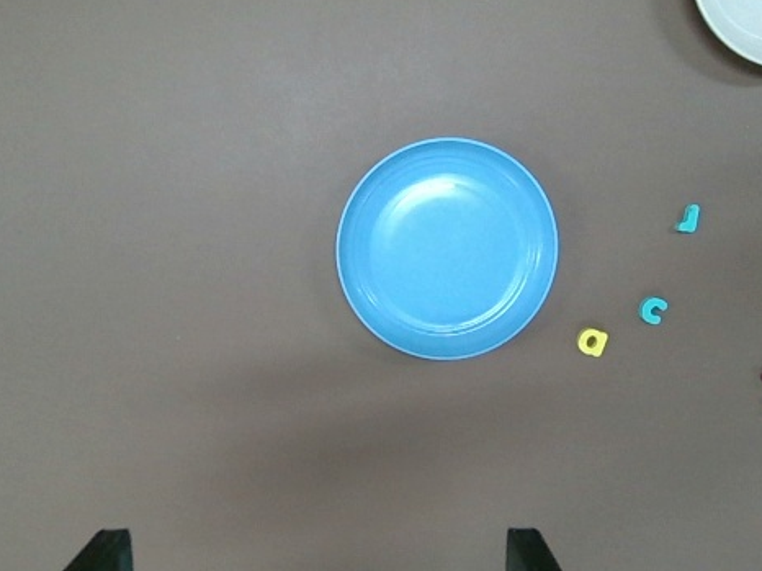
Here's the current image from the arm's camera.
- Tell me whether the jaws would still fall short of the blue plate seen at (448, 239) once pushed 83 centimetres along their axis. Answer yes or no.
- No
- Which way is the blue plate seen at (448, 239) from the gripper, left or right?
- Right
